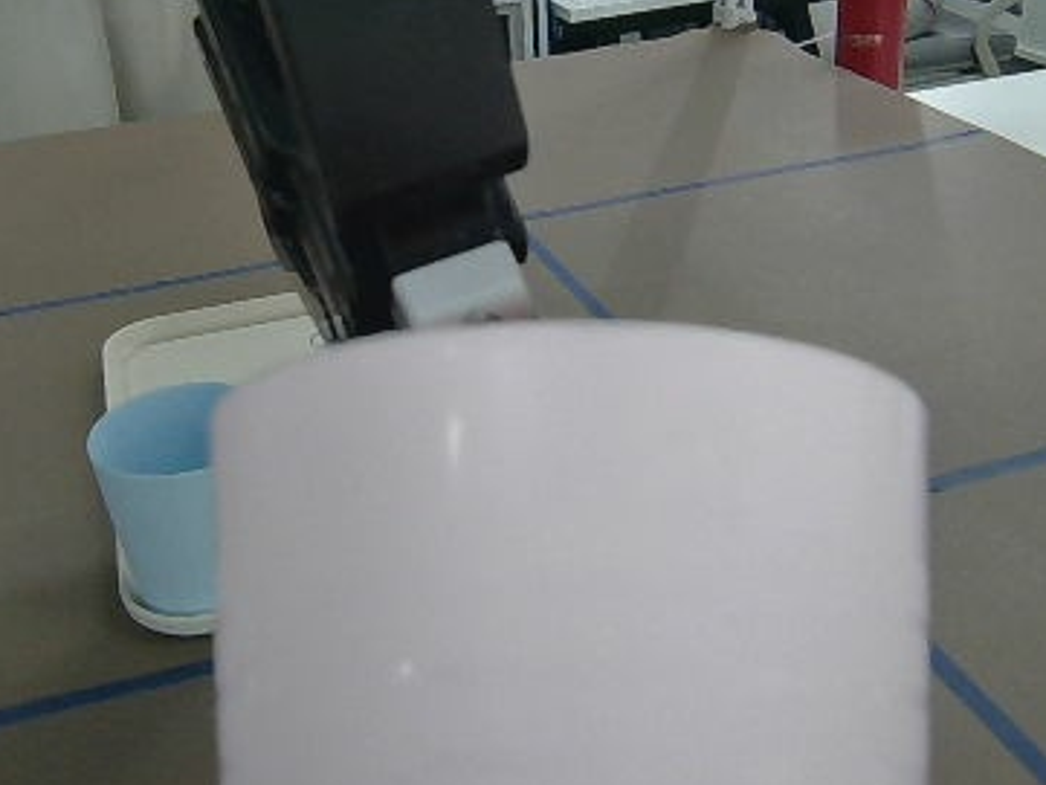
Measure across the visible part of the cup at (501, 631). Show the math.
Actual size ~ 7.7 cm
Edges: (218, 631), (925, 631)
Size in pixels = 925 - 218 = 707 px
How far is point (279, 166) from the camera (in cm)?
22.6
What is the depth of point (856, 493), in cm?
14.0
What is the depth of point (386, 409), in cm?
13.4
